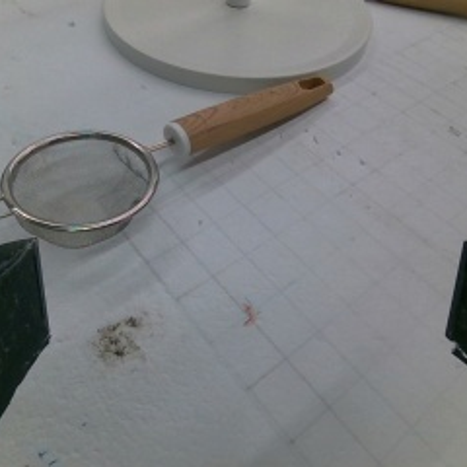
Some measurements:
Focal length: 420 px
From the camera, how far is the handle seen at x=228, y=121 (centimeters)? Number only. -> 22.6
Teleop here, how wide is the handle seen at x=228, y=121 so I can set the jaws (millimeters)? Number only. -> 20
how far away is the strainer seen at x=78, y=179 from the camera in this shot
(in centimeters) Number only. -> 22.2
